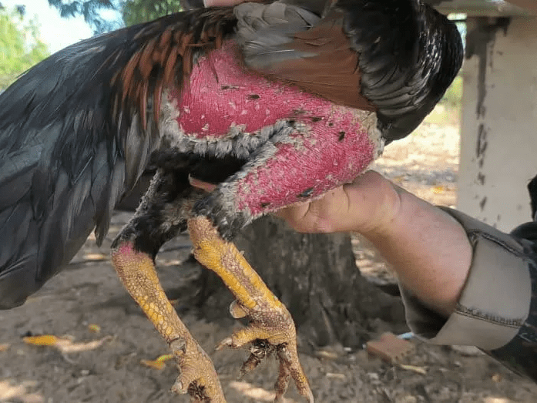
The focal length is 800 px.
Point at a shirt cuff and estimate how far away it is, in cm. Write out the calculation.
Pixel: (479, 293)
Edges: (446, 343), (514, 239)
Apparent size = √((514 - 446)² + (343 - 239)²) = 124 px
Actual size ≈ 12.7 cm
Depth = focal length · actual size / apparent size = 800 · 12.7 / 124 = 81.9 cm
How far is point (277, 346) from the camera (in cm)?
67.8
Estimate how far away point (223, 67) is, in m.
0.636
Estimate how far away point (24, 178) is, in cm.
60.1
